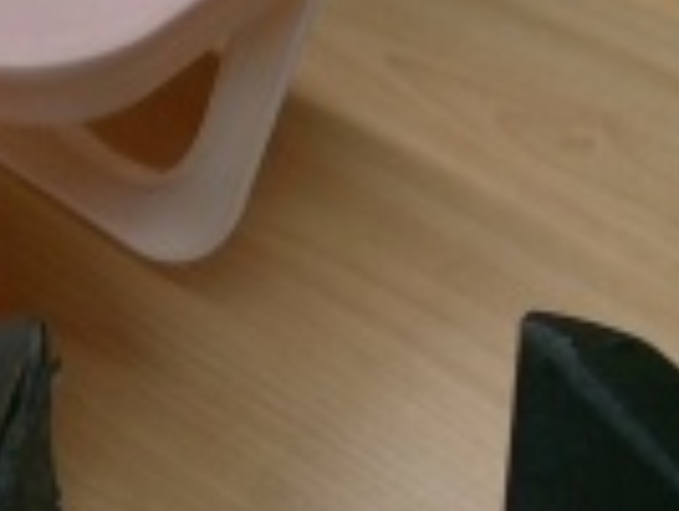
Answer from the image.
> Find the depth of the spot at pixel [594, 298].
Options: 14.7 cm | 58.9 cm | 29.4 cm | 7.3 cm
29.4 cm
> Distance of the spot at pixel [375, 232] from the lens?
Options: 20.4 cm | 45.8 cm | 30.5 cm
30.5 cm
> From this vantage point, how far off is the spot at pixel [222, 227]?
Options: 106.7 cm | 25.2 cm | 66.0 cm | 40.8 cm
25.2 cm
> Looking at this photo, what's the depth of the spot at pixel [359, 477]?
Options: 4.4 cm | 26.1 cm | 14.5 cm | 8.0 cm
26.1 cm
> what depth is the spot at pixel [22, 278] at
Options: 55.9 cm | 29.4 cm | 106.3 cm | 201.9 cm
29.4 cm
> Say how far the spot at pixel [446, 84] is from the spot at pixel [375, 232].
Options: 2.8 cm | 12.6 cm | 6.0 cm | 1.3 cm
6.0 cm
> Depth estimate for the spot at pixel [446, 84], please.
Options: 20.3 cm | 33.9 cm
33.9 cm
